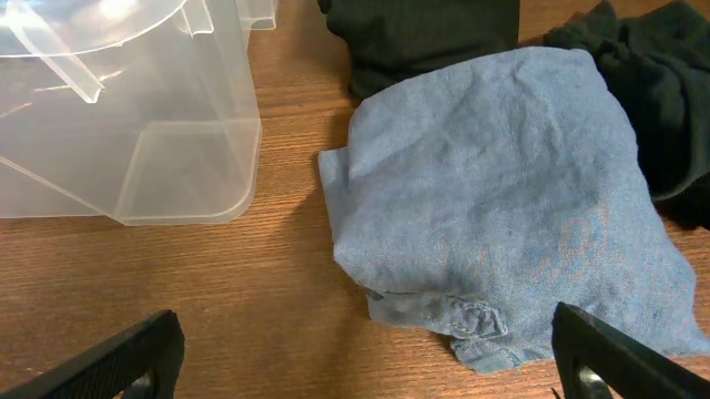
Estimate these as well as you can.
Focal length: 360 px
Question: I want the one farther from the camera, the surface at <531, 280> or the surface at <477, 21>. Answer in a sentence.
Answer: The surface at <477, 21> is further away.

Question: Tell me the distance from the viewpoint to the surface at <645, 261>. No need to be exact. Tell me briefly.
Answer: Around 14 cm.

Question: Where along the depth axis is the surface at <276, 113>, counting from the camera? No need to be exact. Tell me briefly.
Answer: Looks like 24 cm.

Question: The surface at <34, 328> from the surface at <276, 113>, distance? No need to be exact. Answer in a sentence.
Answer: They're about 18 cm apart.

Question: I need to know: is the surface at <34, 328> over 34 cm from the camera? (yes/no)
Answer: No

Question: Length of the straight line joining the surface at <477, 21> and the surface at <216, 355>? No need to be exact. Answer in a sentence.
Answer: It's about 22 cm.

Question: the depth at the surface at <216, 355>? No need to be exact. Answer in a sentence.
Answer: The depth is 17 cm.

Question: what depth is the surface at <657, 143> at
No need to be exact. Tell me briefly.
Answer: 18 cm, roughly.

